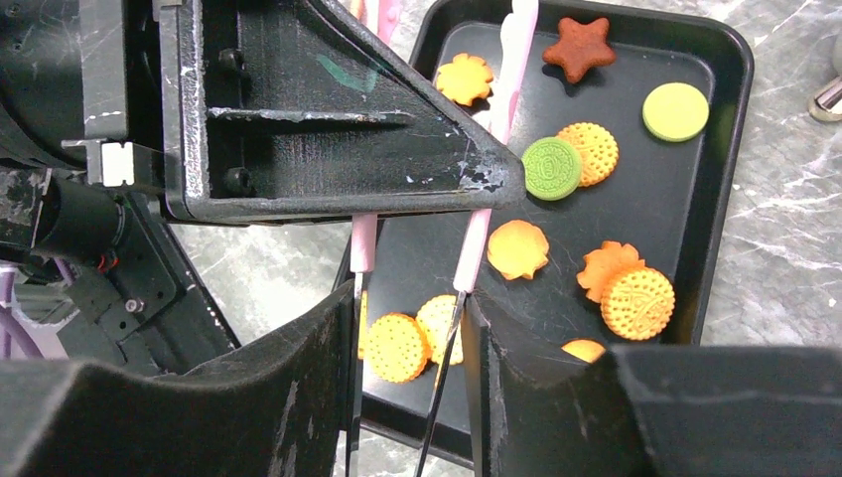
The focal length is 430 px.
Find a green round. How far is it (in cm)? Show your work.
Pixel: (552, 167)
Edge pixels: (548, 137), (556, 199)
Size in pixels = √((556 − 548)² + (199 − 137)²) = 63 px
Physical size ≈ 4.5 cm
Depth = focal length × physical size / size in pixels = 430 × 4.5 / 63 = 30.7 cm
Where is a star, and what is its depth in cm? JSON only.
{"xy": [582, 45], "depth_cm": 32.1}
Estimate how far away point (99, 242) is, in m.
0.35
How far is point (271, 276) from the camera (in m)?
0.35
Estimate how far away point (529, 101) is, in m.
0.34
